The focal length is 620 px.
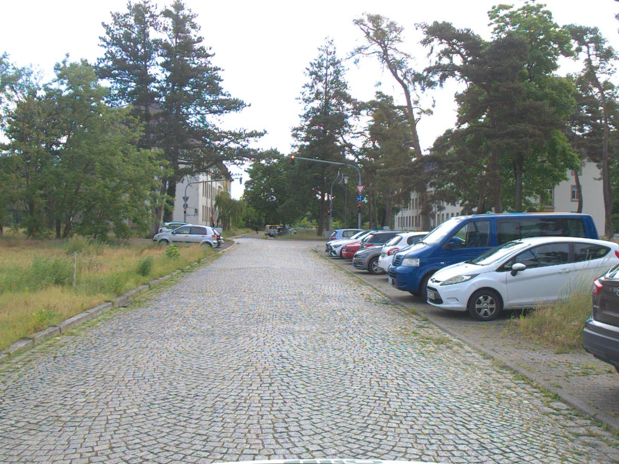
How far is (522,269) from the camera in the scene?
11.6m

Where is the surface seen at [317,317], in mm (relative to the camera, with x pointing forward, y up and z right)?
(10946, -1424, 133)

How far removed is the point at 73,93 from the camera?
33.1 m

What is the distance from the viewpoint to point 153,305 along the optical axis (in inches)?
507

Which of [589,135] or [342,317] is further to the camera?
[589,135]

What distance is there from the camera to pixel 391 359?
7.61m

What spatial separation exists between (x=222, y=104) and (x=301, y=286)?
1684 inches

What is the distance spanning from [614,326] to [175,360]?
4630mm

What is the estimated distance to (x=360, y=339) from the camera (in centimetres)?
888

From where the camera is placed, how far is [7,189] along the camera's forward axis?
103 ft

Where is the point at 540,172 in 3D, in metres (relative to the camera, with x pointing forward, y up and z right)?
(47.73, 4.30, 17.53)

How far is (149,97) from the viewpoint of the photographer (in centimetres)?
5234

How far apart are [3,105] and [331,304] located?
30834 mm

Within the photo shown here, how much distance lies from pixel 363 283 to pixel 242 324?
9.37 m

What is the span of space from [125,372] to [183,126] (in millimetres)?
50429

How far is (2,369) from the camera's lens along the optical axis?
6.90 meters

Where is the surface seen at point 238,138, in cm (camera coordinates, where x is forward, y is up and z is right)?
(5742, 825, -657)

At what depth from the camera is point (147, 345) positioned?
8.14 m

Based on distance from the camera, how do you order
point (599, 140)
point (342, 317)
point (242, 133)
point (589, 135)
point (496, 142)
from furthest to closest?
point (589, 135) → point (599, 140) → point (242, 133) → point (496, 142) → point (342, 317)

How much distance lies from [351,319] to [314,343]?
8.94 feet

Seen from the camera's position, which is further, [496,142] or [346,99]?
[346,99]

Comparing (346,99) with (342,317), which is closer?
(342,317)

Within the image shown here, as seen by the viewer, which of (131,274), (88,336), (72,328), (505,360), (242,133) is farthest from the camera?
(242,133)
